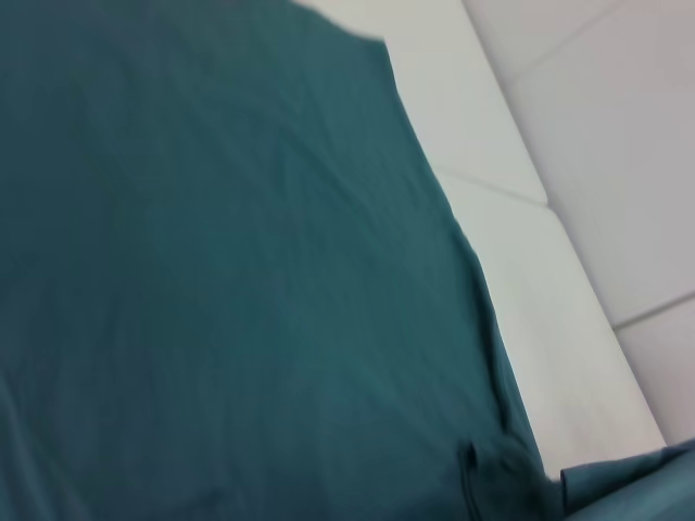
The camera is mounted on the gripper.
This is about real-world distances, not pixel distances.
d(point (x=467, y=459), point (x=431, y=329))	0.104 m
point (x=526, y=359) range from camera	0.628 m
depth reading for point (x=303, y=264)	0.451 m
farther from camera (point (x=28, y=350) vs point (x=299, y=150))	point (x=299, y=150)
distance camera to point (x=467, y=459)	0.480 m
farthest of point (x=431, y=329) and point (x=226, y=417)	point (x=431, y=329)
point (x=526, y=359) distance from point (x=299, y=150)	0.297 m
